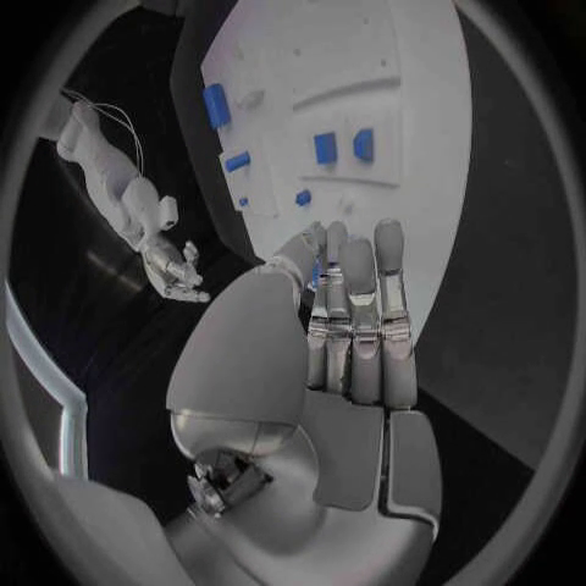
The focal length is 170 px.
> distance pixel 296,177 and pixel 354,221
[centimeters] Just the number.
9.0
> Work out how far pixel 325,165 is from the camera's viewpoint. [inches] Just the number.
5.9
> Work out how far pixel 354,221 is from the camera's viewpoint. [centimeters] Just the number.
16.9
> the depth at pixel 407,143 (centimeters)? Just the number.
9.1
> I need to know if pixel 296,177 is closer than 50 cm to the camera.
Yes.
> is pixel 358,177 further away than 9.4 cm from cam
Yes.
